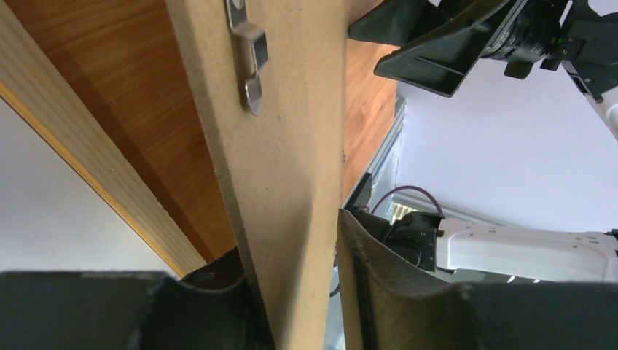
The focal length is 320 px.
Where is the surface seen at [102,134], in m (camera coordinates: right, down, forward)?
(-0.083, -0.017, 0.121)

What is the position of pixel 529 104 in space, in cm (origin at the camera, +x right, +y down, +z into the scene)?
(38.3, -13.1, 55.6)

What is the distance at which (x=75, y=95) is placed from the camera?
0.358 ft

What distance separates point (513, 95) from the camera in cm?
55.8

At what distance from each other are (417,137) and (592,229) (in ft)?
1.40

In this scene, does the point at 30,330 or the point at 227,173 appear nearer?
the point at 30,330

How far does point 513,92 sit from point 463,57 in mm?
365

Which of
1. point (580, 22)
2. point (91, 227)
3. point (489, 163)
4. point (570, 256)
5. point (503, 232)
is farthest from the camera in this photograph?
point (489, 163)

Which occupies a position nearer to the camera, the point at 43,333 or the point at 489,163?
the point at 43,333

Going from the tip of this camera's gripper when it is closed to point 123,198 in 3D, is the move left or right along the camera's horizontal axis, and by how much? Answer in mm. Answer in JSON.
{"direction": "left", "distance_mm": 83}

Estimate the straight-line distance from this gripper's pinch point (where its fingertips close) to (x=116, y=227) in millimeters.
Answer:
94

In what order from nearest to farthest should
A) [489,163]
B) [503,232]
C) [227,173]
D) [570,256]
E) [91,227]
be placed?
[227,173], [91,227], [570,256], [503,232], [489,163]

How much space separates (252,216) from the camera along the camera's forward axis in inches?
2.96

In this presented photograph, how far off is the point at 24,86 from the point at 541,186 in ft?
2.65

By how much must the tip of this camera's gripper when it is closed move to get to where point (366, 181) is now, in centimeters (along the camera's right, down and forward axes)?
(9.1, -1.2, 39.4)

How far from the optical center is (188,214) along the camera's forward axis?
197 mm

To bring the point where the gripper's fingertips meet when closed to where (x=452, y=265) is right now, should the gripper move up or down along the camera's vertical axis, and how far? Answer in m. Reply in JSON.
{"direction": "down", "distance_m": 0.102}

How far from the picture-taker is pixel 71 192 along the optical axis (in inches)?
4.97

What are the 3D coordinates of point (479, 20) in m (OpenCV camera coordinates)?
(0.129, -0.122, 0.243)

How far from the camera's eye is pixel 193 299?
39 mm

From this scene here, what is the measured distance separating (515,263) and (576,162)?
34.3 centimetres

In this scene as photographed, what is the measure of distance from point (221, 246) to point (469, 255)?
335 millimetres

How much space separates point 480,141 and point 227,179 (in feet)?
2.30

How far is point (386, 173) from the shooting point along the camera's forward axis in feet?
2.27

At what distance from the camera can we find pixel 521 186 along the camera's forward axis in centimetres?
68.8

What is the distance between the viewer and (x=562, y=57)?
0.30 m

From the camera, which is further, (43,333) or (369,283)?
(369,283)
